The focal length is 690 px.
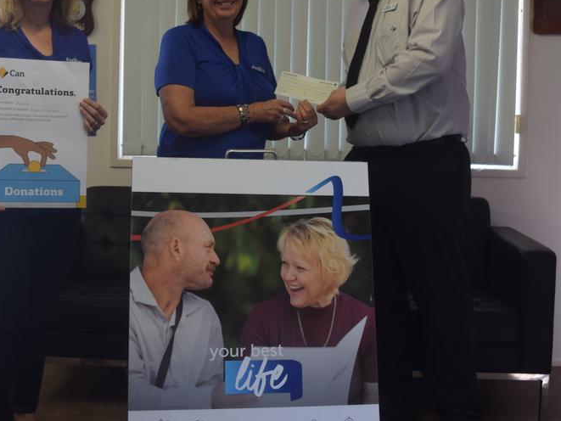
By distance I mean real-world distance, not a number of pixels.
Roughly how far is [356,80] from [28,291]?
48.8 inches

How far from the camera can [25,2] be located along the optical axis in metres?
1.84

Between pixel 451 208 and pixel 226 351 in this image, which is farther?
pixel 451 208

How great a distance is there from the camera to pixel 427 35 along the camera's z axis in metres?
2.13

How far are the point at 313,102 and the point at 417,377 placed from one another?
1.63 meters

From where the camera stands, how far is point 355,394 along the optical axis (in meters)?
1.65

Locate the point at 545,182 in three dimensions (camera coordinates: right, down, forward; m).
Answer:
(1.28, -0.14, 3.47)

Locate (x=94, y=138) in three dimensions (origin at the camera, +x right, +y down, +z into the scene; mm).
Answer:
(-928, -357, 3369)

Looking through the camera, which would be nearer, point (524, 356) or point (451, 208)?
point (451, 208)

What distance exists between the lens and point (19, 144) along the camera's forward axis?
1.77 metres

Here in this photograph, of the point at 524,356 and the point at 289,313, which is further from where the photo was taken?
the point at 524,356

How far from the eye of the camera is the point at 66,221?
77.4 inches

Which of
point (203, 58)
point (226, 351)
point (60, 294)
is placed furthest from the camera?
point (60, 294)

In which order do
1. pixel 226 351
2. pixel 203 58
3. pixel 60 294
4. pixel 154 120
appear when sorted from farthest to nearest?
pixel 154 120
pixel 60 294
pixel 203 58
pixel 226 351

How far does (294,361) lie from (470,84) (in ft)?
7.23

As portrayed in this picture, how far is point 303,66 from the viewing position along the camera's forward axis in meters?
3.36

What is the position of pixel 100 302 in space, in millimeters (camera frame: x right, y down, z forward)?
(-697, 357, 2650)

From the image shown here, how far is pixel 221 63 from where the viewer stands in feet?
6.58

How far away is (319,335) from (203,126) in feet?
2.21

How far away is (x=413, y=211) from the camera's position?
2.24 meters

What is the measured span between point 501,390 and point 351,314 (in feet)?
5.75

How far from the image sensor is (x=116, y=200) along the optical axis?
316cm

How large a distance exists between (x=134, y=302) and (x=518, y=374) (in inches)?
68.5
